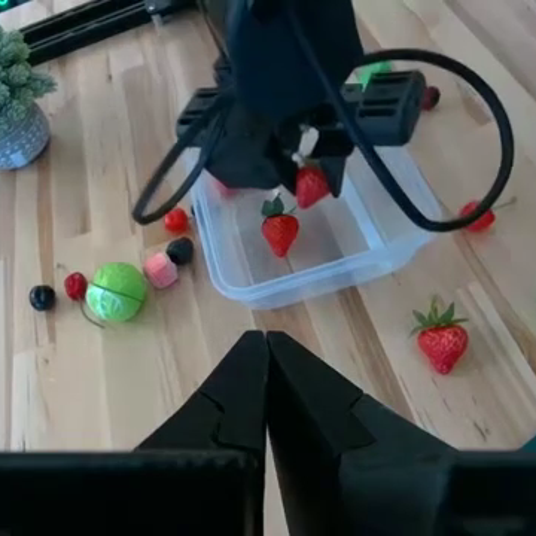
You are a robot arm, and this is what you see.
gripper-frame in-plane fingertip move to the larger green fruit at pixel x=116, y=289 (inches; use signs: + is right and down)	[-4.1, 3.8]
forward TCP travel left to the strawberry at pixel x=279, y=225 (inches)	11.9
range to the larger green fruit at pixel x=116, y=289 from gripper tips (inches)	12.3
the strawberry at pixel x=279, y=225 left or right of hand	right
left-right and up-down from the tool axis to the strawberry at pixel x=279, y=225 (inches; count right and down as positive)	[1.2, 1.8]
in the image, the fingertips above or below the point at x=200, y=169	below
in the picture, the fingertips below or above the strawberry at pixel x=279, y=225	below
